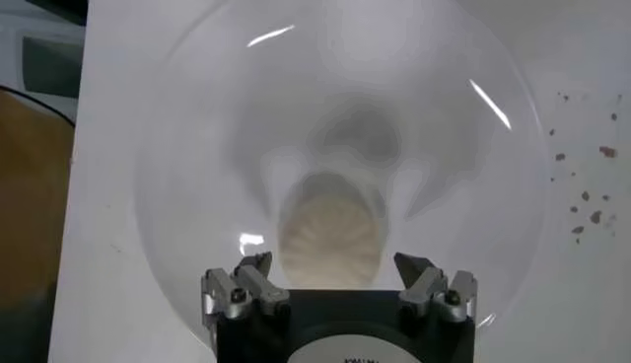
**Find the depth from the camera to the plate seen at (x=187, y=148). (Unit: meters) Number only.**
0.249

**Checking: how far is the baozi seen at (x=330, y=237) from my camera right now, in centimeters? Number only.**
22.4

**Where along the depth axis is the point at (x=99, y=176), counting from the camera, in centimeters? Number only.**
26.5

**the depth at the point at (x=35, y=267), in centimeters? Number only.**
103.5

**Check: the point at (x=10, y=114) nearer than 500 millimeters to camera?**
No

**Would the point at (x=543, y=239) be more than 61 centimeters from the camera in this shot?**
No

